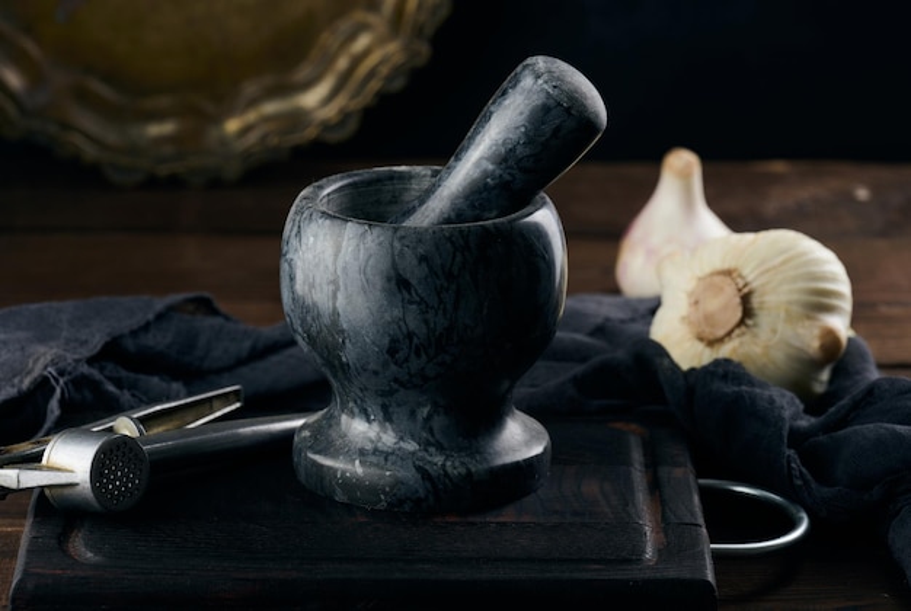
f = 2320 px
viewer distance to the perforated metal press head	78.8 cm.
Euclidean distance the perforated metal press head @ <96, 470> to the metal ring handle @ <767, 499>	25.1 cm.
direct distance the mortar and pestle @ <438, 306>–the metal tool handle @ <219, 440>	10.5 cm.
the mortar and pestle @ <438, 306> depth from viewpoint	78.5 cm.
